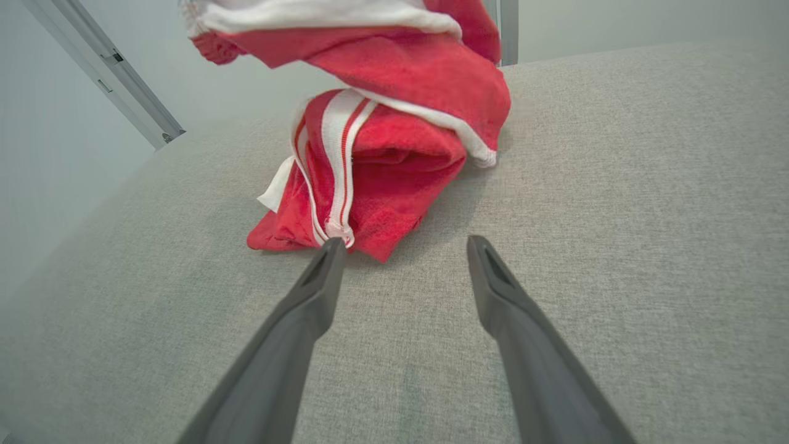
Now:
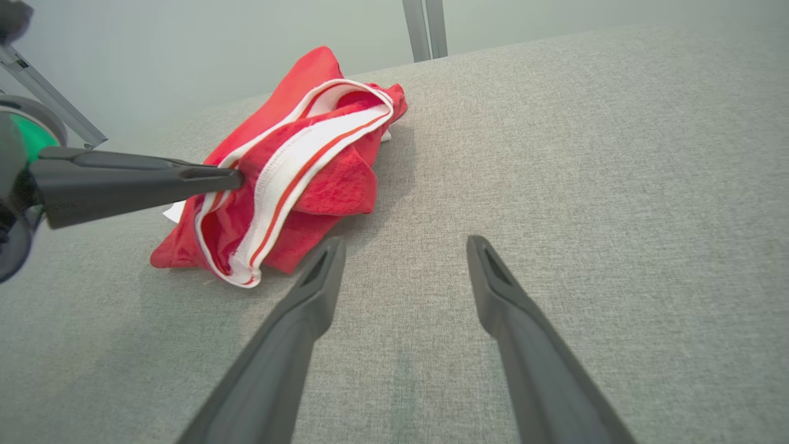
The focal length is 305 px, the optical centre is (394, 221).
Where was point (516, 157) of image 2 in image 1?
[625, 165]
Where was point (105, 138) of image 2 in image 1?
[182, 129]
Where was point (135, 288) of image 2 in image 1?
[227, 266]
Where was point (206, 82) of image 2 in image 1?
[278, 83]
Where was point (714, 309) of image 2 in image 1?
out of view
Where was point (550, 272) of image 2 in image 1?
[675, 287]
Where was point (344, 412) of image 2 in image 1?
[447, 411]
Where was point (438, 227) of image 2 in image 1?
[542, 232]
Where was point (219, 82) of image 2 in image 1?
[290, 82]
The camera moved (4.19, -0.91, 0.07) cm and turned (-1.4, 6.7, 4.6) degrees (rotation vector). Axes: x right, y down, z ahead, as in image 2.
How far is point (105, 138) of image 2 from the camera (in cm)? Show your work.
Match in image 1: (182, 129)
Lens distortion: too large to triangulate
Depth ≈ 90.5 cm
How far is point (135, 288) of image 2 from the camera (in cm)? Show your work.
Match in image 1: (227, 266)
Lens distortion: too large to triangulate
Depth ≈ 23.9 cm
